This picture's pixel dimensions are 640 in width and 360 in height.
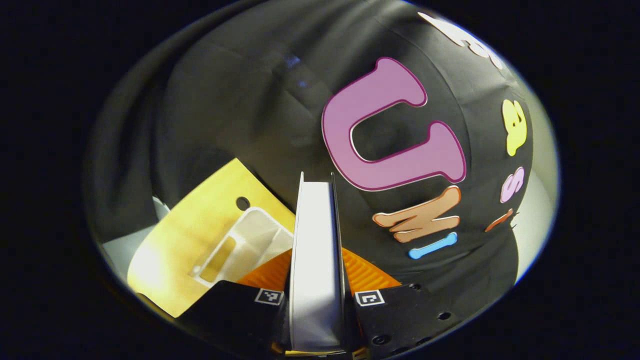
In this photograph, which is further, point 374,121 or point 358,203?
point 358,203

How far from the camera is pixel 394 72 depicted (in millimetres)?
207

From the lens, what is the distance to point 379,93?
244mm

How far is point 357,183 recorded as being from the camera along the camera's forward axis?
35.7 cm

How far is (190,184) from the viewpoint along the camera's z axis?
0.407m

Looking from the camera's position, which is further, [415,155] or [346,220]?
[346,220]

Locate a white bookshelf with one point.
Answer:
(245, 245)

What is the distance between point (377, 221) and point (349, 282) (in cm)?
42.5

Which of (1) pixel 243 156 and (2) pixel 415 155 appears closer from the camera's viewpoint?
(2) pixel 415 155

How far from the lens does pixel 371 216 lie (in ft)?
1.525

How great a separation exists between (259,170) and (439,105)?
0.507 m

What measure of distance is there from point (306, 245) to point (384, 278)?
0.216ft

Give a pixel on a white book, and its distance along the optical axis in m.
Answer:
(314,240), 0.120 m

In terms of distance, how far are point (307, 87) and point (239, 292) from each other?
36.2 cm

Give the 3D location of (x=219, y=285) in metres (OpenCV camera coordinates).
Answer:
(-0.059, 0.068, 0.062)

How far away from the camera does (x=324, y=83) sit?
26.4 cm

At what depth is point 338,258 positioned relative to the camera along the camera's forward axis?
0.106 metres

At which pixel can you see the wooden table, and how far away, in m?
(190, 234), 0.269 m

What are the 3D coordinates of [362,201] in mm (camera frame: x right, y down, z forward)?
(118, 54, 431)

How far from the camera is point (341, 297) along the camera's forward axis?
2.98 inches
